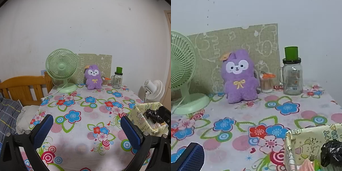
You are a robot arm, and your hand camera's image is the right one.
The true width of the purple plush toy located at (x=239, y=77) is 12.4 centimeters.
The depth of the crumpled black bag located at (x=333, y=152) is 26.4 centimeters.
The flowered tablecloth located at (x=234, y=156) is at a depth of 39.8 centimeters.
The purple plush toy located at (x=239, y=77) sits 66.5 centimeters from the camera.
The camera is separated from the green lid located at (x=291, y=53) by 64.5 centimeters.
